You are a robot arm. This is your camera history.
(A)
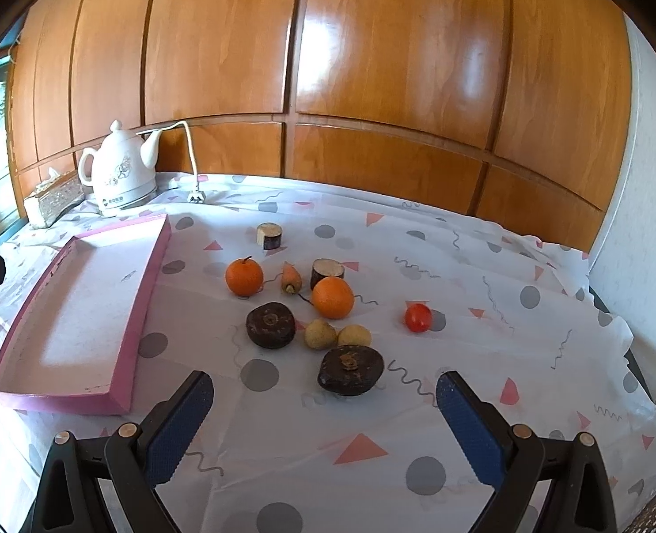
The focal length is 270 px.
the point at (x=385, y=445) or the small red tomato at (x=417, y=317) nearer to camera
Pretty sure it's the point at (x=385, y=445).
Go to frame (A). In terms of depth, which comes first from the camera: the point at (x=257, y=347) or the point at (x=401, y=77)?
The point at (x=257, y=347), I think.
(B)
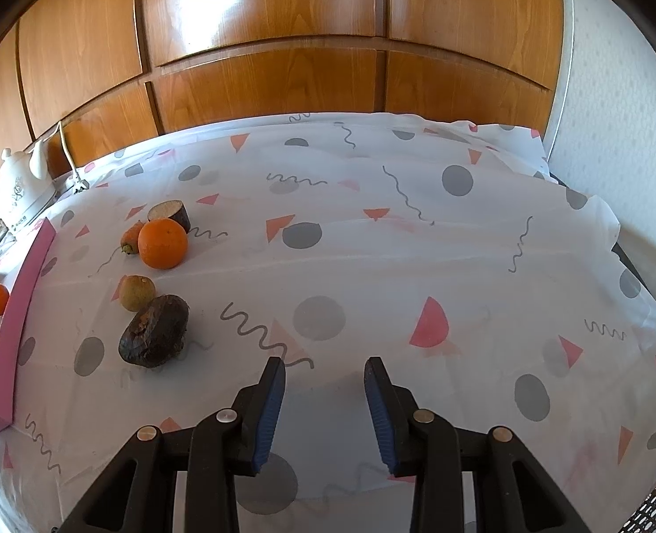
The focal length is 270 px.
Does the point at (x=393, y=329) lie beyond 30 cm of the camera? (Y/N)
N
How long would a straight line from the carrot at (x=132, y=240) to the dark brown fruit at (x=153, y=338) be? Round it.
roughly 13 cm
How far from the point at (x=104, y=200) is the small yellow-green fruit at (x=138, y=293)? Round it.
Roughly 25 cm in a straight line.
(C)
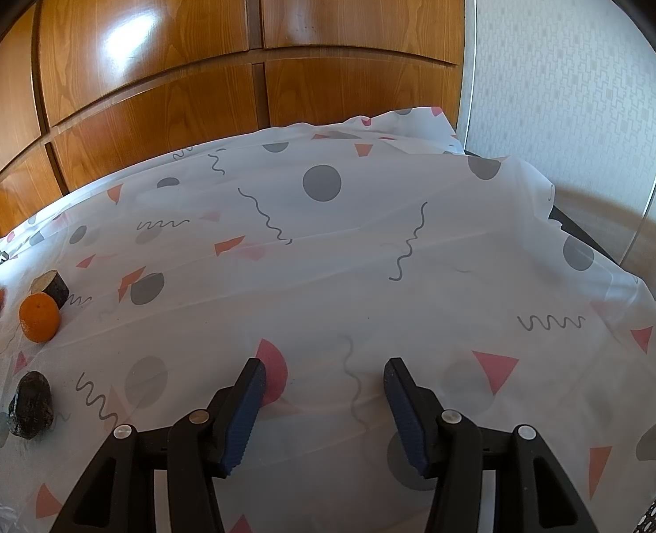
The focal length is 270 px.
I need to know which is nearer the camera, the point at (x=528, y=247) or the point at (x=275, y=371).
The point at (x=275, y=371) is closest.
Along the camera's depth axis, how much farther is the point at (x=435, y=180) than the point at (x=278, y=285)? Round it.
3 cm.
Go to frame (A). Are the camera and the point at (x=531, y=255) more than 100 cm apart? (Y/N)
N
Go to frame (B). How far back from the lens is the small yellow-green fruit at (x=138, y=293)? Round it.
About 15 cm from the camera.
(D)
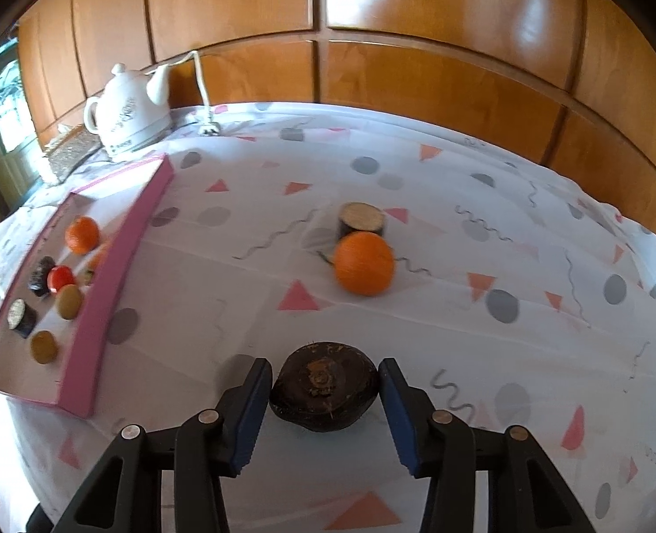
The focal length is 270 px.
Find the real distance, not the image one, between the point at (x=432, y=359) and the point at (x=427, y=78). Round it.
Somewhere around 38 cm.
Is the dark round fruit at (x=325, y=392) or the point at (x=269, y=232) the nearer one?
The dark round fruit at (x=325, y=392), I think.
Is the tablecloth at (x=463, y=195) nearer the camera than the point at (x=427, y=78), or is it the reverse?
the tablecloth at (x=463, y=195)
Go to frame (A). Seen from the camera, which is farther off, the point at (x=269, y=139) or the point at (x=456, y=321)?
The farther one is the point at (x=269, y=139).
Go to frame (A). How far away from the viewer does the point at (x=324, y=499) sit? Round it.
I'd estimate 12 cm.
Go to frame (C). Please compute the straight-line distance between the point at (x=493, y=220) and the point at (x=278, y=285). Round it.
Around 18 cm, point to point.
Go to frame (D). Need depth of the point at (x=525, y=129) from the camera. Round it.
Close to 30 cm.
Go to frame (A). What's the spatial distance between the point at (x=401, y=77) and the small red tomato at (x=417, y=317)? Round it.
approx 41 cm
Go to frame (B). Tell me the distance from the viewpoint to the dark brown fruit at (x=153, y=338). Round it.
Around 11 cm.
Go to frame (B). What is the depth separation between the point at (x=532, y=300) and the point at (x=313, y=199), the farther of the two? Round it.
9 cm.
